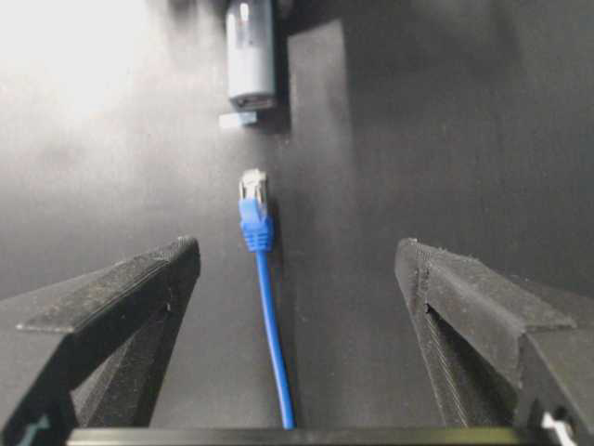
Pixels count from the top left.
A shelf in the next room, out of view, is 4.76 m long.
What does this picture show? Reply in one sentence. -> It shows a robot gripper's view of a blue network cable and a grey device on a dark surface.
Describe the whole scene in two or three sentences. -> A blue cable with a clear plastic connector lies on a dark, flat surface between two black gripper fingers. Beyond its tip is a grey device with an opening in its end facing the cable. A bright glare lights up the upper left of the surface.
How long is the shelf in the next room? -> The shelf in the next room is 4.76 m long.
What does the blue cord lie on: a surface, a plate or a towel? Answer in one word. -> Surface
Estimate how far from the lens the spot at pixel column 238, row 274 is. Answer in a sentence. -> In camera coordinates, the spot at pixel column 238, row 274 has a depth of 27.5 centimetres.
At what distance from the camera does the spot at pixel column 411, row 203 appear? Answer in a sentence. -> The depth of the spot at pixel column 411, row 203 is 27.6 centimetres.
